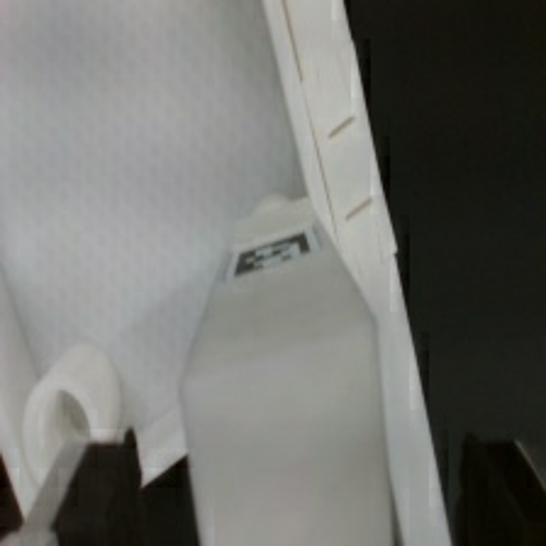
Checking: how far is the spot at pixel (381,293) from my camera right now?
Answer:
0.163 meters
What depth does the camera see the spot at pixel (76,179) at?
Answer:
0.179 meters
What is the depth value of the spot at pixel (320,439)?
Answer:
0.061 meters
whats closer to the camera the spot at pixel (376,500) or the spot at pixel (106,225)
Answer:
the spot at pixel (376,500)
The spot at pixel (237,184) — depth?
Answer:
0.181 meters
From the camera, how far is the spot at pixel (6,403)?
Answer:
0.168 meters
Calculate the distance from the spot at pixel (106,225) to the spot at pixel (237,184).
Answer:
0.063 meters
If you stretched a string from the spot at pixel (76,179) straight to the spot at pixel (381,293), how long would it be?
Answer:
0.141 meters
